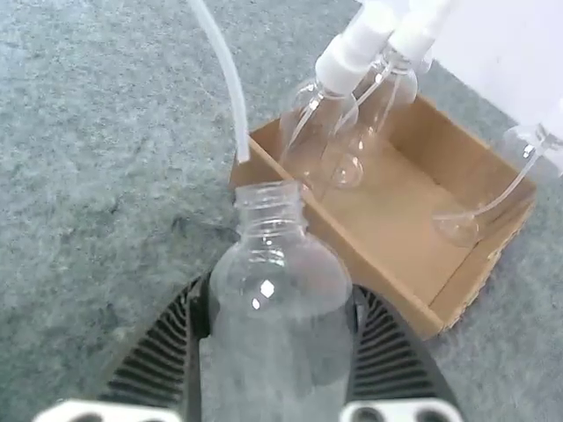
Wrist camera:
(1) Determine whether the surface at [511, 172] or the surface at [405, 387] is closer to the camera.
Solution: The surface at [405, 387].
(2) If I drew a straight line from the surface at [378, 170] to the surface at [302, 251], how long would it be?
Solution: 23.3cm.
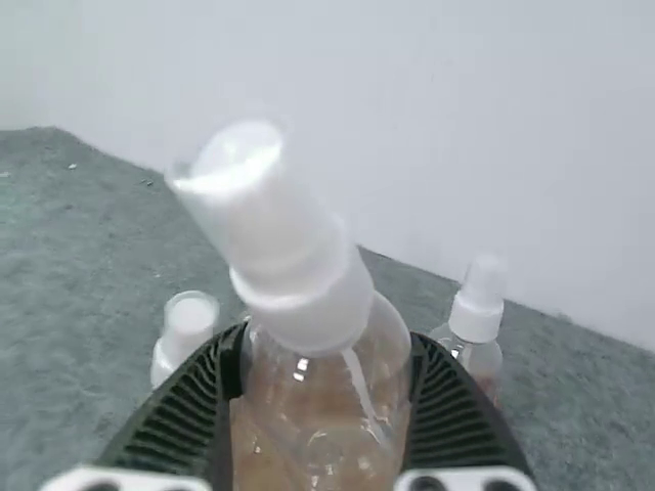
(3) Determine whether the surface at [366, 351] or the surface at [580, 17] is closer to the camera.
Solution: The surface at [366, 351].
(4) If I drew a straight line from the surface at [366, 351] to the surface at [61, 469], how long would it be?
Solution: 24.7cm.
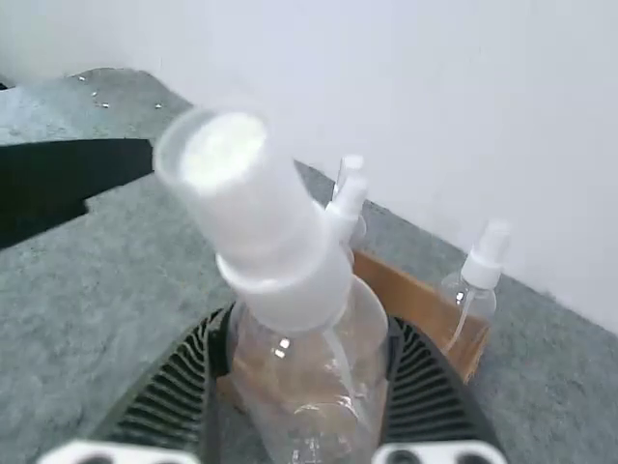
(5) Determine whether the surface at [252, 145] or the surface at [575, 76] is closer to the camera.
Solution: The surface at [252, 145].
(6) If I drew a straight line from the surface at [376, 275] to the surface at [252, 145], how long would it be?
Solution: 32.2cm.
